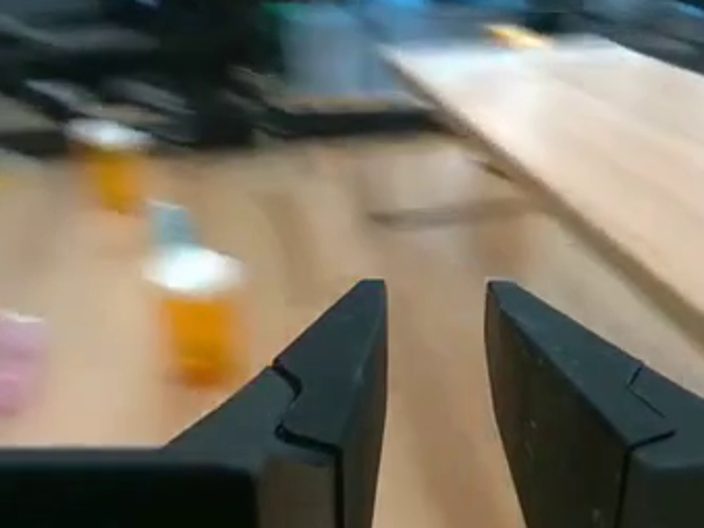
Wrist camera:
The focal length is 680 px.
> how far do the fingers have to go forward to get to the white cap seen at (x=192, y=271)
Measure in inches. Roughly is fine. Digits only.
9
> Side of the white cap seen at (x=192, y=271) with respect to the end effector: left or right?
left
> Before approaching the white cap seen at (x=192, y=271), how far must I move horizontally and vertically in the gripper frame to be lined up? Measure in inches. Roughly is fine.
left 4; down 4
